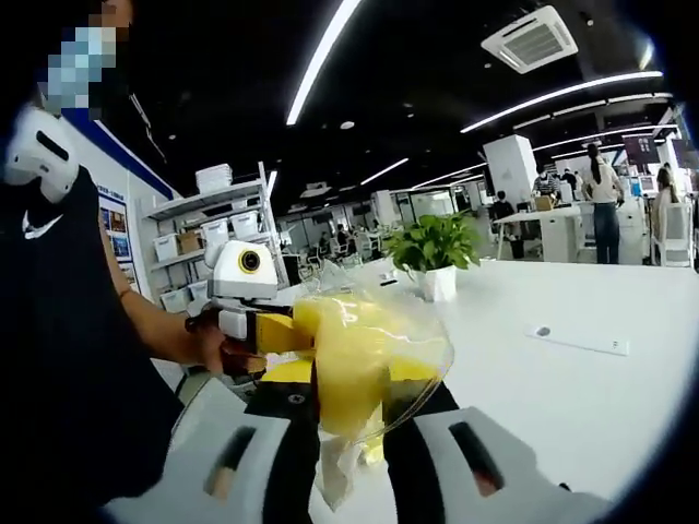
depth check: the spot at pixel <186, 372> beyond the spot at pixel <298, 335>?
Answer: yep
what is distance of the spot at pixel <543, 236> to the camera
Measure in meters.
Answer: The depth is 2.23 m.
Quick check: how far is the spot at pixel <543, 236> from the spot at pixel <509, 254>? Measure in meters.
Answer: I'd say 1.54 m.
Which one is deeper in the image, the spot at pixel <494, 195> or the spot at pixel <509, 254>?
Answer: Looks like the spot at pixel <494, 195>.
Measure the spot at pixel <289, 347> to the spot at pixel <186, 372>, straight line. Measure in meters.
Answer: Roughly 2.77 m.
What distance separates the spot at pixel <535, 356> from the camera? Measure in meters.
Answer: Looks like 0.34 m.
